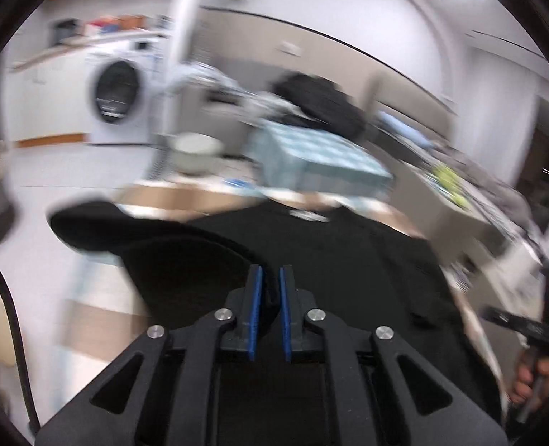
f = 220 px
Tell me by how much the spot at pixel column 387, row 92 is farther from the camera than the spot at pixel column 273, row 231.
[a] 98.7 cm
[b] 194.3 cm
b
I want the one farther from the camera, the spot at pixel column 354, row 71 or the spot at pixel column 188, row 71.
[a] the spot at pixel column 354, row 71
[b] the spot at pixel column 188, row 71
a
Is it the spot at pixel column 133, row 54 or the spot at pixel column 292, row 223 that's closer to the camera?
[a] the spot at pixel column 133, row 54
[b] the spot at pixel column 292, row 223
b
